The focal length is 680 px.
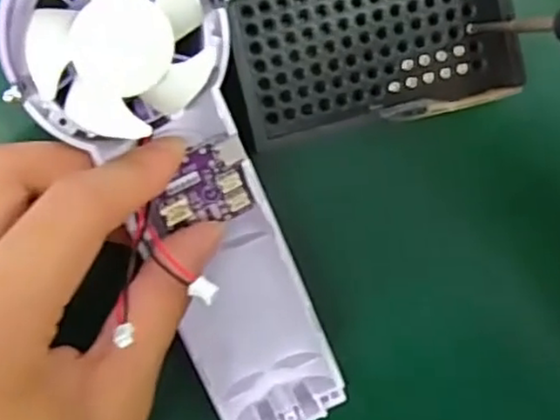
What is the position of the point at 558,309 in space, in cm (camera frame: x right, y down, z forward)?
(10.7, 3.8, 28.9)

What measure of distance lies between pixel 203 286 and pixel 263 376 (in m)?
0.075

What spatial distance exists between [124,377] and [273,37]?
0.114 m

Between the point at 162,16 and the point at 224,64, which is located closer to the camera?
the point at 162,16

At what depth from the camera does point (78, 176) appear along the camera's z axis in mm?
170

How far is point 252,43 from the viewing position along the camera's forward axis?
21.7 cm

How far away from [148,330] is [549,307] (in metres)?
0.174

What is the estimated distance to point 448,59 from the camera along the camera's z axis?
23.2 centimetres

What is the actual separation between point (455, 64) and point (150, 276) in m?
0.122

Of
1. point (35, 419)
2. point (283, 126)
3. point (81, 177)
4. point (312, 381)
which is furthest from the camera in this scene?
point (312, 381)

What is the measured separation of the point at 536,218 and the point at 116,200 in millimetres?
177

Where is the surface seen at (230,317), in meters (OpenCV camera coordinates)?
(-0.017, 0.036, 0.233)

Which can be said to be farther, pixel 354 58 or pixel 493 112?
pixel 493 112

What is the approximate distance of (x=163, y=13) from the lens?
17.2cm

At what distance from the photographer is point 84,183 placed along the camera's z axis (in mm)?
170

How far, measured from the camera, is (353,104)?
22.8cm

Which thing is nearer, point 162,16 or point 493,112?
point 162,16

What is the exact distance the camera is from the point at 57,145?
192mm

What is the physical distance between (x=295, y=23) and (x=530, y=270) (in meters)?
0.142

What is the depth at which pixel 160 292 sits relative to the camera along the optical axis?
192mm

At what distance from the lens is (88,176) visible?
172 mm

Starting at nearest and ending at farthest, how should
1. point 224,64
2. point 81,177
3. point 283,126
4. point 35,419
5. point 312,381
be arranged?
point 35,419
point 81,177
point 224,64
point 283,126
point 312,381

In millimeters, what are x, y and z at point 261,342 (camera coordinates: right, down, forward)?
(-7, 46, 243)
